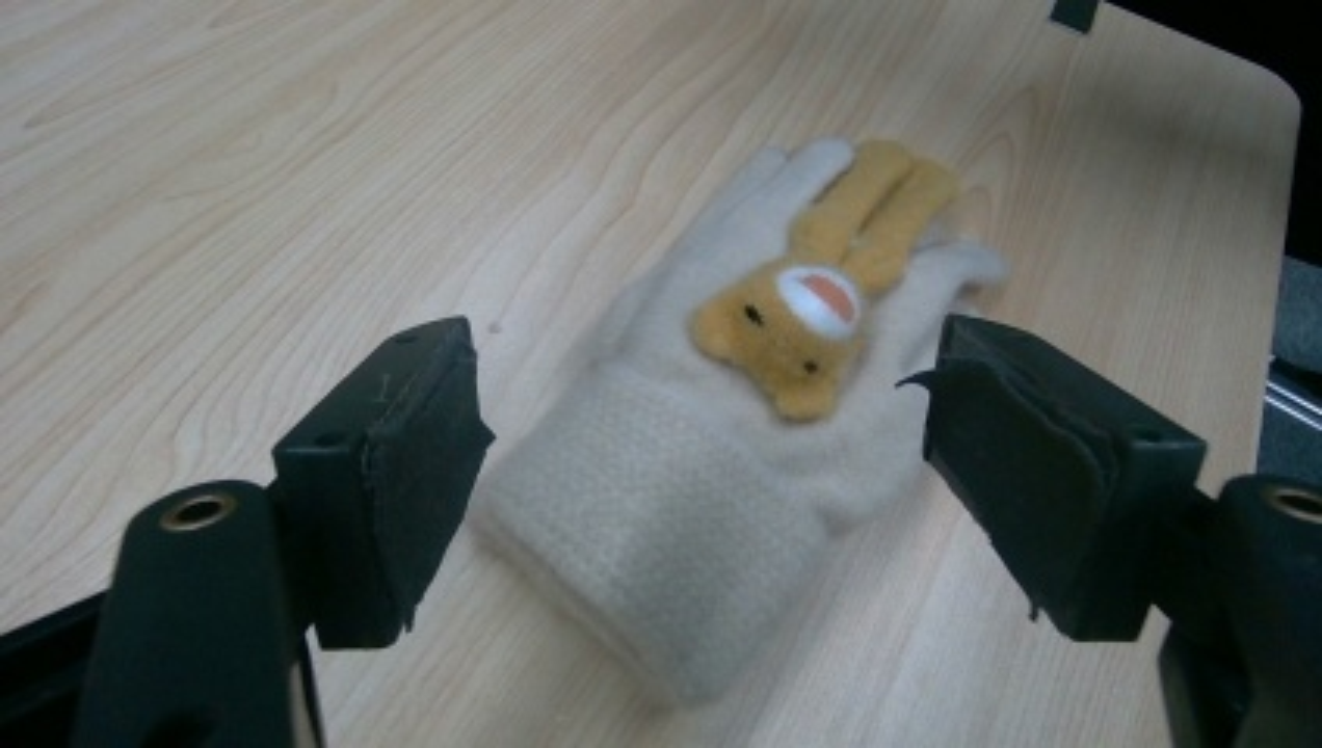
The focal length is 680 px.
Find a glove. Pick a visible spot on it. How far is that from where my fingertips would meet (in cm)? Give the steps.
Where the fingertips would meet: pixel (691, 344), depth ≈ 10.8 cm
Glove: pixel (668, 503), depth ≈ 15.3 cm
Ahead = object depth - fingertip depth = 15.3 - 10.8 = 4.5 cm
Right of the fingertips ≈ -0.3 cm
Down from the fingertips ≈ 3.4 cm
Total distance = √(ahead² + right² + down²) = √(4.5² + (-0.3)² + 3.4²) = 5.6 cm
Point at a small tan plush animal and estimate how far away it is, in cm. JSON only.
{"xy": [777, 325], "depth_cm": 16.4}
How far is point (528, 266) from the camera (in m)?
0.230
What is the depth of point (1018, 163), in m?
0.285
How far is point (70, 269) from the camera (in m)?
0.210
